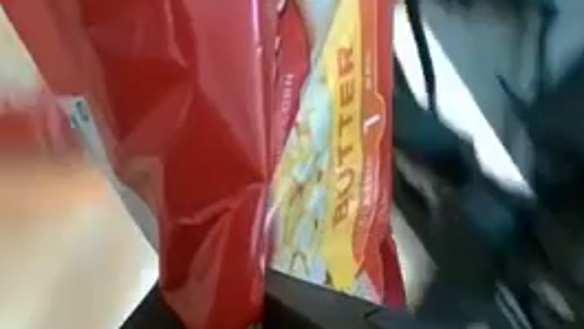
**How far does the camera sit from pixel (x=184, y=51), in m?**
It's roughly 0.078 m from the lens.

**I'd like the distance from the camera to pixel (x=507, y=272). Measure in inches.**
Close to 10.9 in.

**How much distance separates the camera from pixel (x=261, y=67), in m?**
0.081 m.

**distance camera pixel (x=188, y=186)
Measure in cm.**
8.0 cm from the camera.

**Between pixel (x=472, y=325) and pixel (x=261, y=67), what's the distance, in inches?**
~8.8 in

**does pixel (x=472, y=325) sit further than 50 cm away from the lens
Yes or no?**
no

